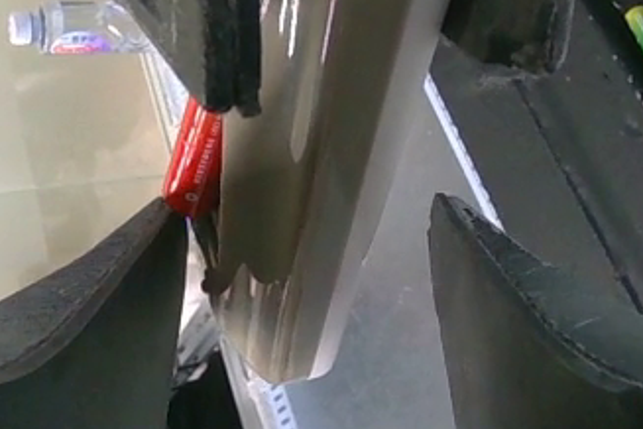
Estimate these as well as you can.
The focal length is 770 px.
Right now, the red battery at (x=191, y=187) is 32 mm from the gripper tips.
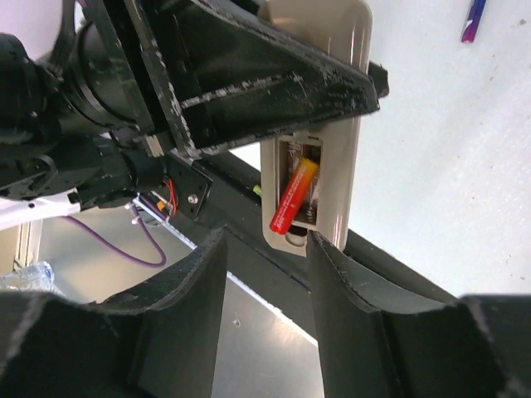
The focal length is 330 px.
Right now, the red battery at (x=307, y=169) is 39 mm from the gripper tips.
